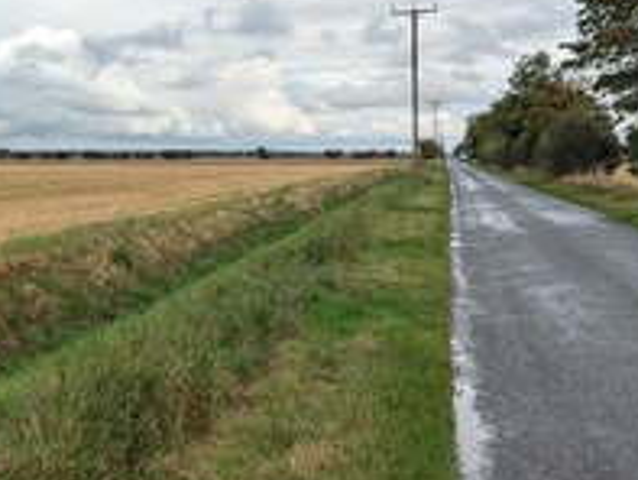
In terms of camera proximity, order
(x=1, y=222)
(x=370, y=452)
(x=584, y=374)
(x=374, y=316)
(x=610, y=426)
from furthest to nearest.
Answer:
1. (x=1, y=222)
2. (x=374, y=316)
3. (x=584, y=374)
4. (x=610, y=426)
5. (x=370, y=452)

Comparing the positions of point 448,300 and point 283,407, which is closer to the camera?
point 283,407

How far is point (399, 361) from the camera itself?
10583mm

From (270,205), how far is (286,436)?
2848 centimetres

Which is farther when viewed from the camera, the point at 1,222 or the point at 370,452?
the point at 1,222

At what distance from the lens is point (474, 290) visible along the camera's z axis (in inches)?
675

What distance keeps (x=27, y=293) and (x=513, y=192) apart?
46330mm

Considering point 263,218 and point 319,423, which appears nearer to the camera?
point 319,423

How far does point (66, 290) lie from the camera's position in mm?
15668

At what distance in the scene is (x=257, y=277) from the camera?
16.9 m

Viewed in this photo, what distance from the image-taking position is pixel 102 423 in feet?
25.6

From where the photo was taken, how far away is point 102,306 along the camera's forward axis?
16.1 m

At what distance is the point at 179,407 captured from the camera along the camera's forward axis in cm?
860

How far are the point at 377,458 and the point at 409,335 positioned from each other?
16.1ft

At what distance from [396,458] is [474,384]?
10.3ft

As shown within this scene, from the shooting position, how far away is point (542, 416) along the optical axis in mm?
8970

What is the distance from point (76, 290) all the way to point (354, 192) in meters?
35.6

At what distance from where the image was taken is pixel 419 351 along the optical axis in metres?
11.1

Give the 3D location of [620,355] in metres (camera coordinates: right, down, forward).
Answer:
(3.11, 1.21, 11.53)

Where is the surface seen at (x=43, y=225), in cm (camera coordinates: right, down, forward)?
(-756, -39, 2865)

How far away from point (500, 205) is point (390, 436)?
3685 cm

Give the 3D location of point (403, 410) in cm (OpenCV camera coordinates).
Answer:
(65, 136, 861)

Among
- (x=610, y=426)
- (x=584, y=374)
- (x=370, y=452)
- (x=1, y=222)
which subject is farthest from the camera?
(x=1, y=222)
